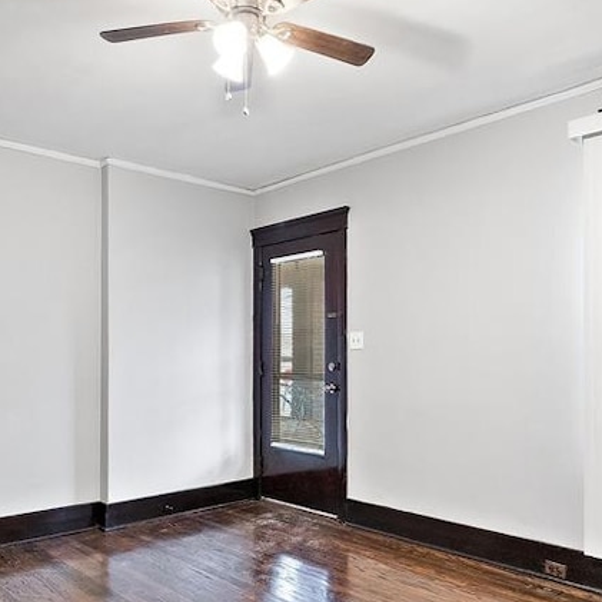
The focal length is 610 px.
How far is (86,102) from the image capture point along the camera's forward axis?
3549 millimetres

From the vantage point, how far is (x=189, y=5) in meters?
2.61

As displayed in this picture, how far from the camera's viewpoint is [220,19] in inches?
108

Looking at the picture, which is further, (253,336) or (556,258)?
(253,336)

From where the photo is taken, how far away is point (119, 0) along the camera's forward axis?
2.56m

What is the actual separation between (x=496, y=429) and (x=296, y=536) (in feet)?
5.05

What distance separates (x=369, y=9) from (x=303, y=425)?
308cm

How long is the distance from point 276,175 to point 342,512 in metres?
2.66

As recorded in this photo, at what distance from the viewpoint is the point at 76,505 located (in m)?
4.23

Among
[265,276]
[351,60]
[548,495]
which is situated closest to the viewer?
[351,60]

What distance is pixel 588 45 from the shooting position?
114 inches

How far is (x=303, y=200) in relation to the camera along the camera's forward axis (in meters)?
4.93

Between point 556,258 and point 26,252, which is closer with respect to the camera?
point 556,258

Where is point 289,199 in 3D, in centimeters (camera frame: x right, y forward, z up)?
(-9, 507, 82)

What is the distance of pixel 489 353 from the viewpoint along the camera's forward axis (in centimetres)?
356

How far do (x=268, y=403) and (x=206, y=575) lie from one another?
1954mm

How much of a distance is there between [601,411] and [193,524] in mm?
2873

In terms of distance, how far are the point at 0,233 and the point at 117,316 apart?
0.92 m

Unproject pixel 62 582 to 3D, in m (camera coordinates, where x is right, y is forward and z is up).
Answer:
(-1.29, 3.21, -1.52)

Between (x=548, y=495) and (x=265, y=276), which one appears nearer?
(x=548, y=495)

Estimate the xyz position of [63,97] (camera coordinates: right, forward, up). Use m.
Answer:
(-1.30, 3.50, 1.11)

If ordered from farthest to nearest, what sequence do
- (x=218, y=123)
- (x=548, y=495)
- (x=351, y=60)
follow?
(x=218, y=123) > (x=548, y=495) > (x=351, y=60)

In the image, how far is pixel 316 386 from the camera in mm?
4693
